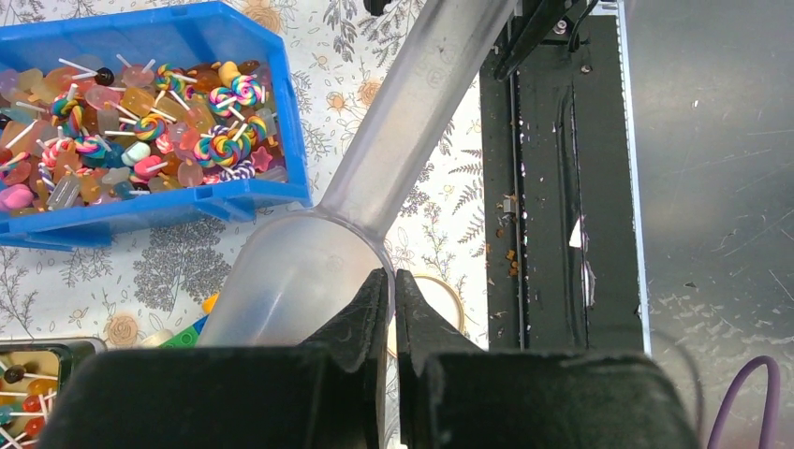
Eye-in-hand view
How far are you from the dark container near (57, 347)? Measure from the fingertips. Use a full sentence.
The straight-line distance between the gripper tips and the dark container near (57, 347) is 336 mm.
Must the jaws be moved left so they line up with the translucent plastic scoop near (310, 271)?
yes
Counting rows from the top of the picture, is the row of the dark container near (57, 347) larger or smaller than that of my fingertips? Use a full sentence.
The row number is larger for the dark container near (57, 347).
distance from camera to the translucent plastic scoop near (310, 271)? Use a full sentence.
Seen from the camera, the translucent plastic scoop near (310, 271) lies at a depth of 140 mm.
